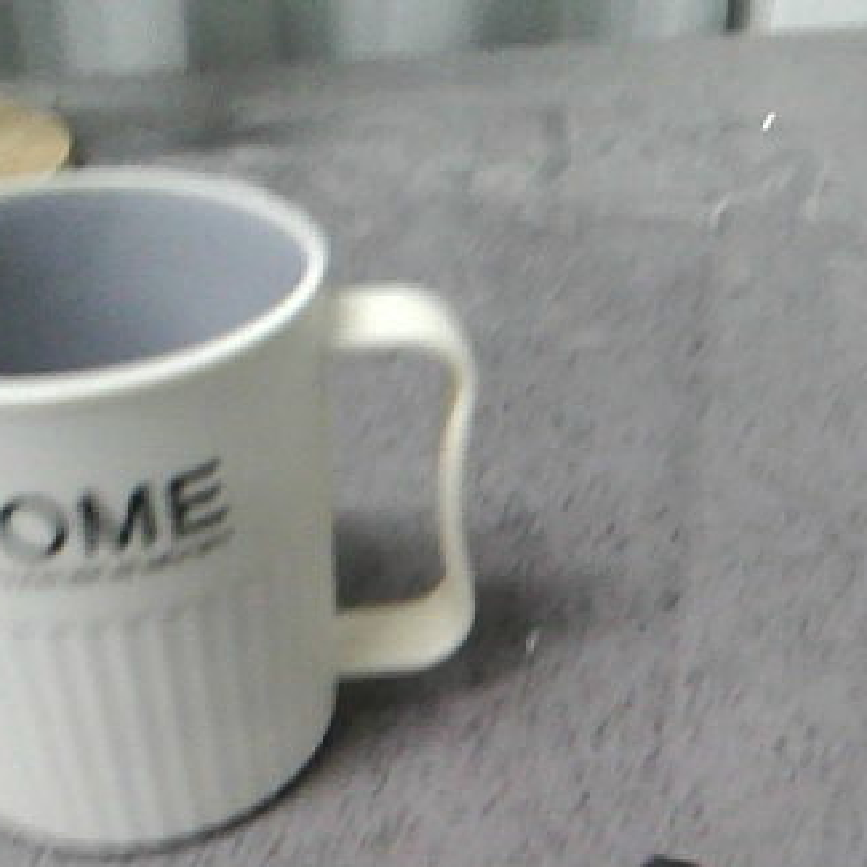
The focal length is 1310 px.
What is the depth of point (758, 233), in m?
0.47
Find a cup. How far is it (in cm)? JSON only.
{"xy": [177, 500], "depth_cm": 20.0}
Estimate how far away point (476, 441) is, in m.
0.36
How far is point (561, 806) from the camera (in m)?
0.25
